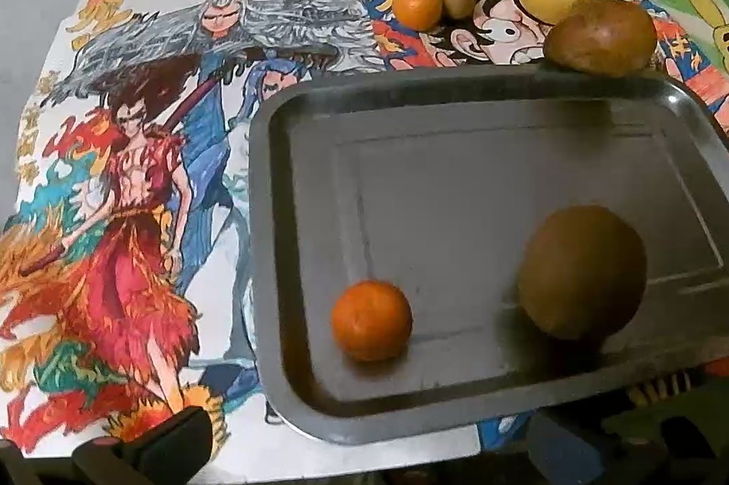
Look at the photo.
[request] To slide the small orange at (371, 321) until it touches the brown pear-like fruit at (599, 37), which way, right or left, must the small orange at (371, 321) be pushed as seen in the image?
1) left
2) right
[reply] 2
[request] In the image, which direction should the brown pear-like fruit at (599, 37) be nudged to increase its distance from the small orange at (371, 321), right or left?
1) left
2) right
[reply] 2
